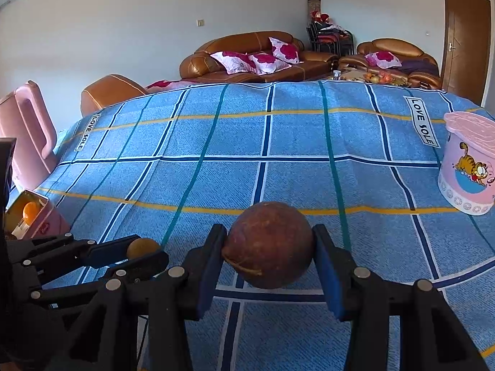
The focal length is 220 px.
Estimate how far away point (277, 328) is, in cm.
11.4
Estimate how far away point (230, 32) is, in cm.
251.2
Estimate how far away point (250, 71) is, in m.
2.090
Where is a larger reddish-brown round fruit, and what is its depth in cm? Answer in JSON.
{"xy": [269, 245], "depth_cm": 9.4}
